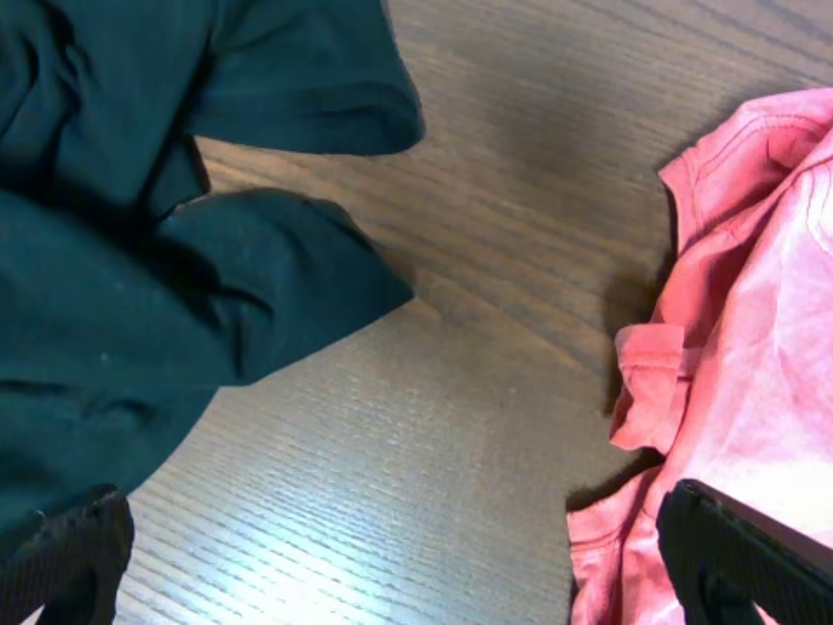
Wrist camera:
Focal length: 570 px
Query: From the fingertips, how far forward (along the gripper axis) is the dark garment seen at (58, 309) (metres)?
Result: 0.147 meters.
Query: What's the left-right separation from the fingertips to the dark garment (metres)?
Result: 0.146 meters left.
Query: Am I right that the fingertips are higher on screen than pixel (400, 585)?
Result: Yes.
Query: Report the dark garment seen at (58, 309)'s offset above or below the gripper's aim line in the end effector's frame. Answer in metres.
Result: 0.033 meters down.
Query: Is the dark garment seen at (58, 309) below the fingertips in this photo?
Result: No.
